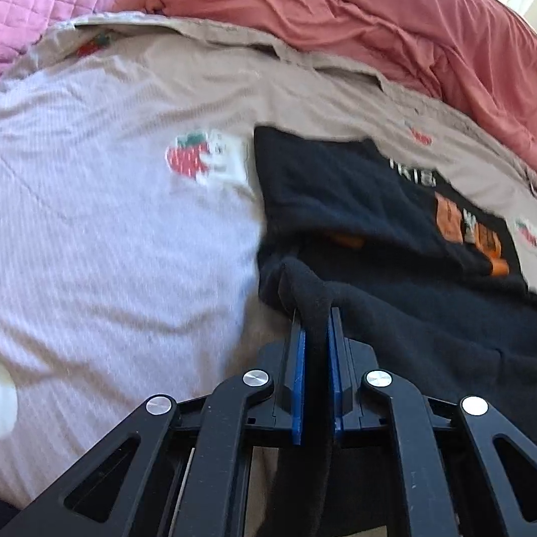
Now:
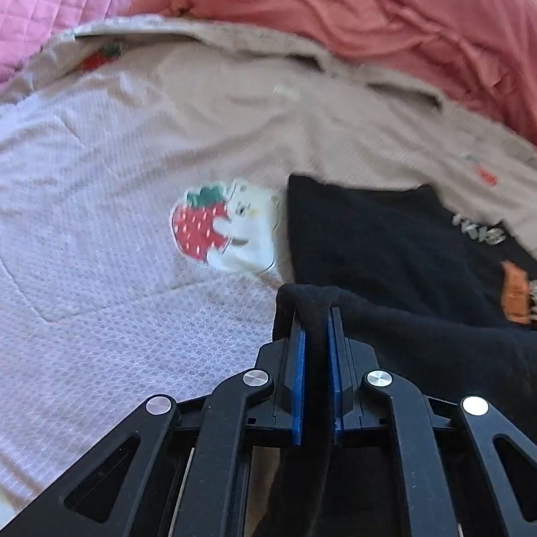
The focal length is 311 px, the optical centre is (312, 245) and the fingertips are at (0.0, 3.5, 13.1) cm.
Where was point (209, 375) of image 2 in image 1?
[201, 250]
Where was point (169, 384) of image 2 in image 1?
[172, 258]
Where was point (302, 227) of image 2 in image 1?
[267, 162]
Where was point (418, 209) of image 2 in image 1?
[360, 155]
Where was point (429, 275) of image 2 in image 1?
[371, 196]
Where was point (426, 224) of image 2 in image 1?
[367, 164]
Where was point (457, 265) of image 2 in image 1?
[395, 194]
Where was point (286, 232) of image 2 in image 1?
[254, 166]
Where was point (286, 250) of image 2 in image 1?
[255, 177]
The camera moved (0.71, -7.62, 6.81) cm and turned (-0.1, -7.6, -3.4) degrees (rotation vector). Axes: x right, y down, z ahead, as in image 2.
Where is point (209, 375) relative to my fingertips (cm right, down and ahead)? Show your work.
Match in image 1: (201, 250)
Lens distortion: too large to triangulate
Estimated depth ≈ 16.1 cm
Right of the camera ≈ -5.9 cm
Down from the camera ≈ 7.5 cm
Offset = (right, down, depth) − fingertips = (-5.9, 7.5, 16.1) − (0.0, 3.5, 13.1) = (-5.9, 4.0, 3.0) cm
Between the fingers? no
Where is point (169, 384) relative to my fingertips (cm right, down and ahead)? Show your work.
Match in image 1: (172, 258)
Lens distortion: too large to triangulate
Estimated depth ≈ 14.9 cm
Right of the camera ≈ -8.1 cm
Down from the camera ≈ 7.8 cm
Offset = (right, down, depth) − fingertips = (-8.1, 7.8, 14.9) − (0.0, 3.5, 13.1) = (-8.1, 4.3, 1.8) cm
Between the fingers? no
